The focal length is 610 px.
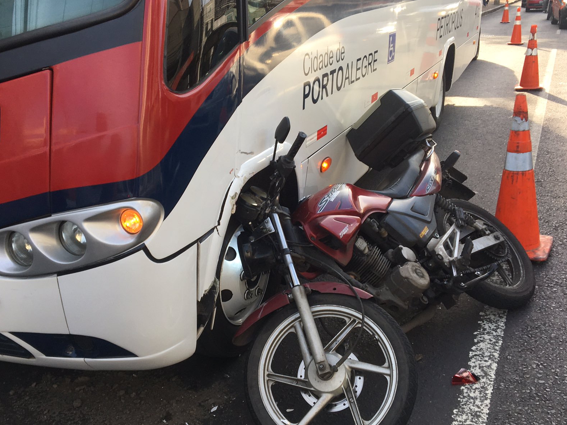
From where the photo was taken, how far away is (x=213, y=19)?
2544 mm

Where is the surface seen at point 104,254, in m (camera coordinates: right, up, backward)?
(-0.66, -0.16, -2.19)

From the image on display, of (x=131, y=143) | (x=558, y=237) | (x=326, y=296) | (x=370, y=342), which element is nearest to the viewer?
(x=131, y=143)

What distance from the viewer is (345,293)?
2792 millimetres

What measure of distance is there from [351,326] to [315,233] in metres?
0.51

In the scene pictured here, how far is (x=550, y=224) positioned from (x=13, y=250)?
13.2 feet

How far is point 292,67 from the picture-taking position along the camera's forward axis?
332 cm

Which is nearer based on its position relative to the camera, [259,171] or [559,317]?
[259,171]

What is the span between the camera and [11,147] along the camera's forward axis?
7.14 feet

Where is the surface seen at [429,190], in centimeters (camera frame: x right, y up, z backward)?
(84, 13, -354)

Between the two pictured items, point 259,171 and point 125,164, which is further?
point 259,171

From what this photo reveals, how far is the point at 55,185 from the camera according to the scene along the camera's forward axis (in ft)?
7.07

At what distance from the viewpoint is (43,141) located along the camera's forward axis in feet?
7.06

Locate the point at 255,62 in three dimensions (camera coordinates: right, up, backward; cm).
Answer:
(-14, 72, -291)

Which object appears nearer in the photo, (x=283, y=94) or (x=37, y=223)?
(x=37, y=223)

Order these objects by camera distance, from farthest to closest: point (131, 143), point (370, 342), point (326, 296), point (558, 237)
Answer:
point (558, 237), point (370, 342), point (326, 296), point (131, 143)

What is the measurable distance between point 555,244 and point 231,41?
3022 mm

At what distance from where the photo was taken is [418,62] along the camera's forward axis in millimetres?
6265

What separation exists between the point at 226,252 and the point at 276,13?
4.19ft

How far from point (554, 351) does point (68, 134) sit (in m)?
2.72

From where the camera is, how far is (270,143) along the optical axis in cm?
311

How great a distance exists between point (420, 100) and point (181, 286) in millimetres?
2356

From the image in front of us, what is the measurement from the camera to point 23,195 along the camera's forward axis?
7.15 ft
